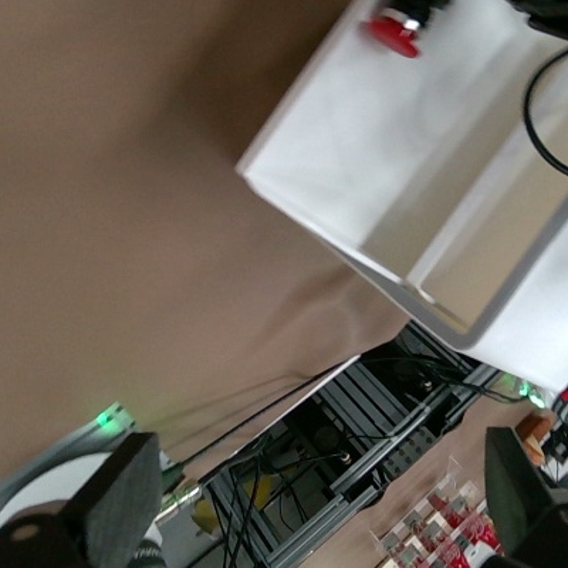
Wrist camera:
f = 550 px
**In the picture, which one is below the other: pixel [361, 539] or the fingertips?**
Pixel [361, 539]

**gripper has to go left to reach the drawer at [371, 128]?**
No

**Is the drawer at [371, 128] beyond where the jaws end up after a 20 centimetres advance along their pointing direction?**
Yes

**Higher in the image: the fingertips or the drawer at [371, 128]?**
The drawer at [371, 128]

